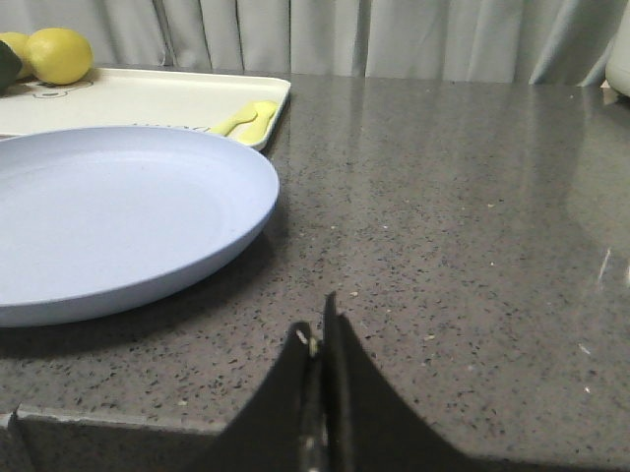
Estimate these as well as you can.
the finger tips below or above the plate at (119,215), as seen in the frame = Below
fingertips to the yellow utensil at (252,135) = 14 inches
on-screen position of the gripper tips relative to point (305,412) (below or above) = Above
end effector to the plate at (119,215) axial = 8 inches
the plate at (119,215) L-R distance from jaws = Left: 5 inches
